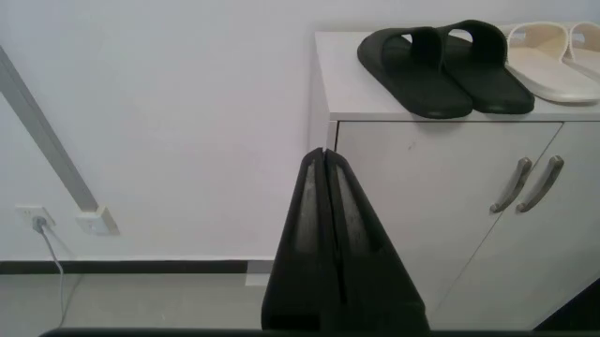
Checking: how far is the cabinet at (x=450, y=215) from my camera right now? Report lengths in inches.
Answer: 18.0 in
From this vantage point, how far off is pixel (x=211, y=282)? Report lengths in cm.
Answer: 103.6 cm
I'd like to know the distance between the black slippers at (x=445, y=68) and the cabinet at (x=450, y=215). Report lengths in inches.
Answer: 8.5 in
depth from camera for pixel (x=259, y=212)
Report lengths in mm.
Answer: 878 mm
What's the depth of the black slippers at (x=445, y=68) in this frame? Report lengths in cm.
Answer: 39.5 cm
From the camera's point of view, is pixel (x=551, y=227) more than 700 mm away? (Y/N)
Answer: N
